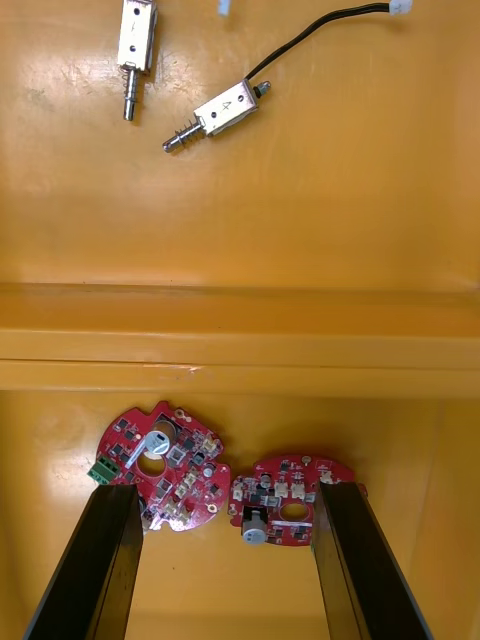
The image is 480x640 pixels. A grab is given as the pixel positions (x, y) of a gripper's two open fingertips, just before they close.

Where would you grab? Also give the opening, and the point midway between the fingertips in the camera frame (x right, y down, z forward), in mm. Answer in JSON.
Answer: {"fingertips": [[198, 86], [234, 151]], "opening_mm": 36, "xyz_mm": [-7, -99, 202]}

